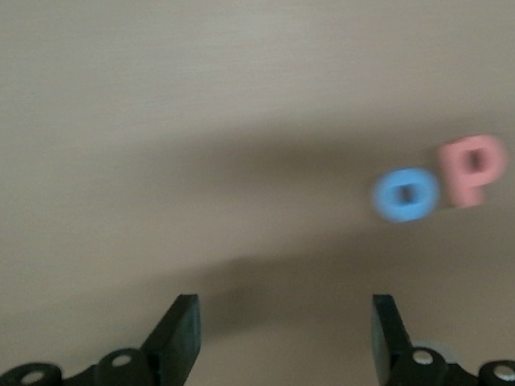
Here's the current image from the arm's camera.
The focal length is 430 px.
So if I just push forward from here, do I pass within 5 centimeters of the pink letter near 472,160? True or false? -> false
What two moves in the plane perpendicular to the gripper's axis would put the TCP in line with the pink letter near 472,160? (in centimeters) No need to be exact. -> right by 9 centimeters and up by 5 centimeters
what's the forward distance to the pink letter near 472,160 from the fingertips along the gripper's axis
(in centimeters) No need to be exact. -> 5 centimeters
